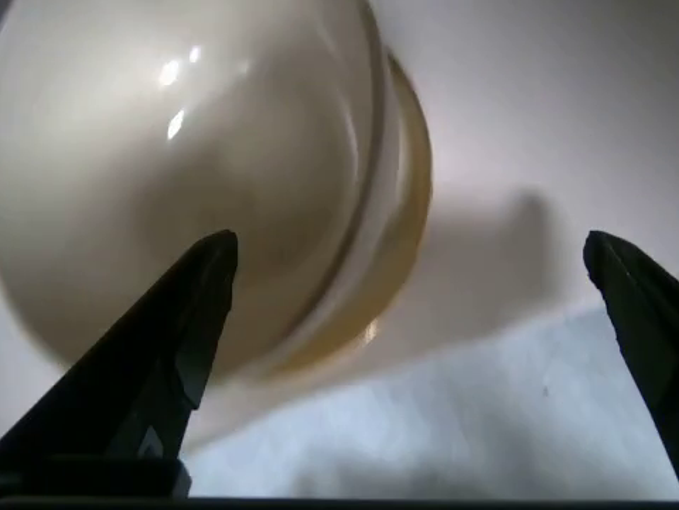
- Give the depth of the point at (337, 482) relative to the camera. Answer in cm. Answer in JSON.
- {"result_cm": 62.4}
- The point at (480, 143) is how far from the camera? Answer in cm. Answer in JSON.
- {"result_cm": 45.0}
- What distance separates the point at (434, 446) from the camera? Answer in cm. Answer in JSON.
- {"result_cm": 57.3}
